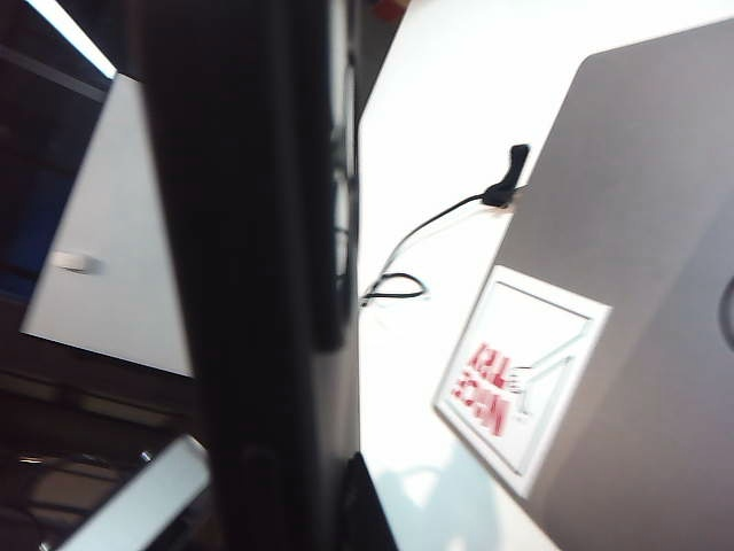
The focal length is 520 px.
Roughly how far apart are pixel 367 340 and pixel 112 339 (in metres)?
1.721

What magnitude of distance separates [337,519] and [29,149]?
351.3 cm

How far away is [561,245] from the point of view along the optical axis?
0.875 ft

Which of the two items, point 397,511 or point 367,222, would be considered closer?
point 397,511

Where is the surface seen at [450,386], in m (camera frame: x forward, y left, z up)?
(0.309, -0.045, -0.066)

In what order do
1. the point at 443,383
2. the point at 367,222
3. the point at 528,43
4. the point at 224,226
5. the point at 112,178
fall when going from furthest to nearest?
the point at 112,178 > the point at 367,222 > the point at 528,43 > the point at 443,383 > the point at 224,226

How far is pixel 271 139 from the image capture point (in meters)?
0.049

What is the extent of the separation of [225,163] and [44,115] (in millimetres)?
3485

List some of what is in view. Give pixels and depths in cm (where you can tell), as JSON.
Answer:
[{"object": "red-lettered sticker", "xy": [517, 386], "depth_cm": 25.8}, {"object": "all-black plug cord", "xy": [498, 195]}]

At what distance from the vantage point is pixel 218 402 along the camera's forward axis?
0.057m

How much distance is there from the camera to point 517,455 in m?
0.242

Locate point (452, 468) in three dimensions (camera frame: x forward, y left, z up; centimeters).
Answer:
(31.3, -4.7, -11.7)

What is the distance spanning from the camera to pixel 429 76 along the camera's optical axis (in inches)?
24.11

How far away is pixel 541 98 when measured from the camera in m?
0.374

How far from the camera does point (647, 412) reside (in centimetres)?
19.2

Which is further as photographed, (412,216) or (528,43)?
(412,216)

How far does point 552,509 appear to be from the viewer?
0.215 meters

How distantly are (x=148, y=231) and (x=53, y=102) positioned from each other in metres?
1.629
